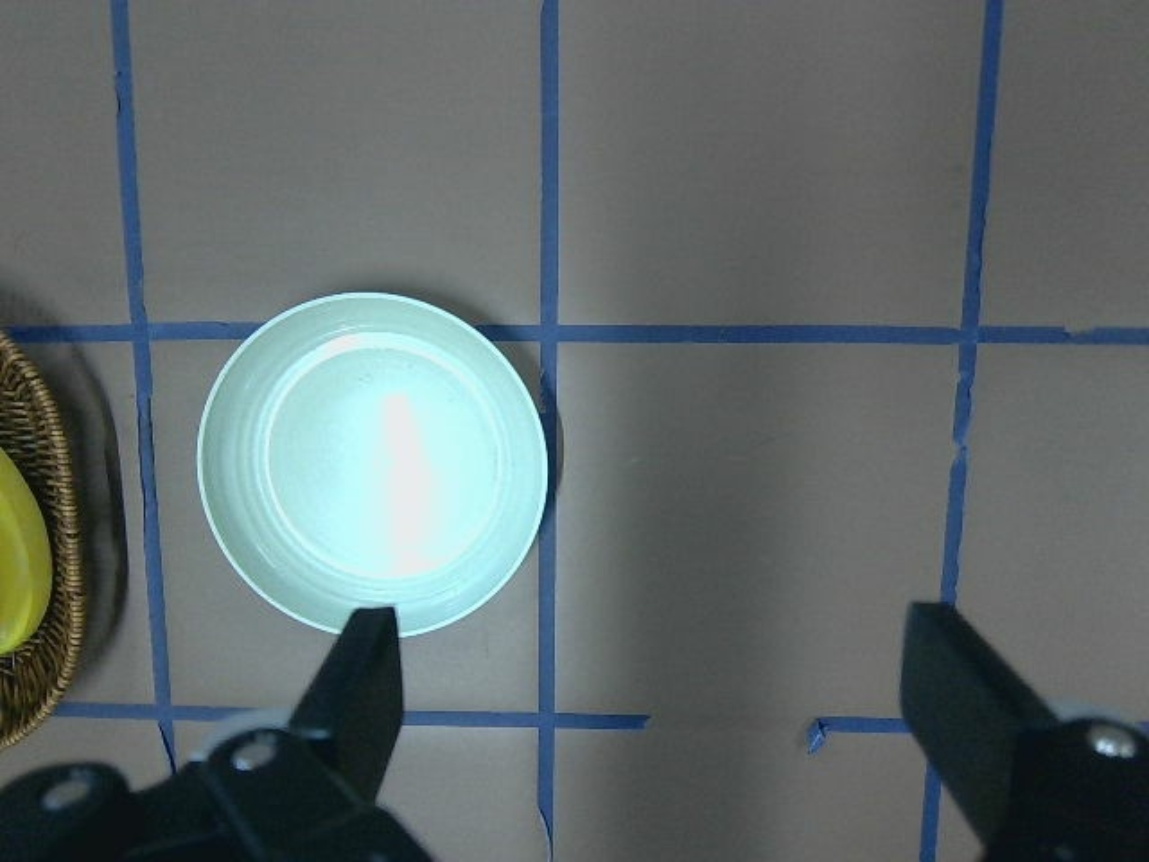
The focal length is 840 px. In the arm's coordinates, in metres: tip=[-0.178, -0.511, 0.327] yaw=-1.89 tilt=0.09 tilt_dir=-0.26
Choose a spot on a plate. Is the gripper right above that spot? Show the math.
Plate: at (372, 449)
Where the gripper would land: (625, 425)
Offset right in the image ~ -0.147 m
Offset up in the image ~ -0.012 m
Image right, in the arm's axes = (cos(yaw), sin(yaw)) = (cos(-1.89), sin(-1.89)) = (-0.314, -0.949)
Image up, in the arm's axes = (-sin(yaw), cos(yaw)) = (0.949, -0.314)
Move = offset right * image right + offset up * image up = -0.147 * (-0.314, -0.949) + (-0.012) * (0.949, -0.314) = (0.035, 0.143) m
Target = tip + move = (-0.178, -0.511) + (0.035, 0.143) = (-0.143, -0.368) m
Length of the move = sqrt(0.035**2 + 0.143**2) = 0.147 m
Lined up (within 0.02 m)? 0.147 >= 0.02, so no
